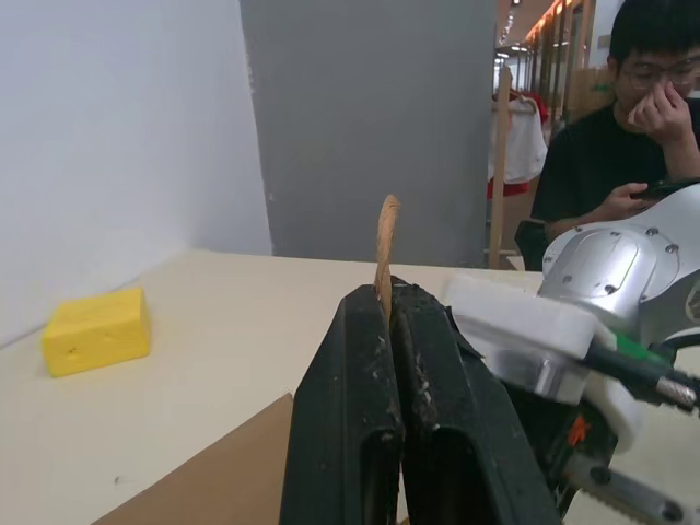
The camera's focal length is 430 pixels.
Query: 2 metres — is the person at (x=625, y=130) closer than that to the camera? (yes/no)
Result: yes
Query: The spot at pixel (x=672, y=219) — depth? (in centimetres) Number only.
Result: 21.6
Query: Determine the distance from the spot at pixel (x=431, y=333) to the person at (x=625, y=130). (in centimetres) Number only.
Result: 101.9
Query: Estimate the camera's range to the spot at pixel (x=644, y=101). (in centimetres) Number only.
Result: 82.8
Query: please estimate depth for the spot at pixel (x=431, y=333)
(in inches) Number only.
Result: 2.8
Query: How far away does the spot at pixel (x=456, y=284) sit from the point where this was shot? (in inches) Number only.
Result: 5.8
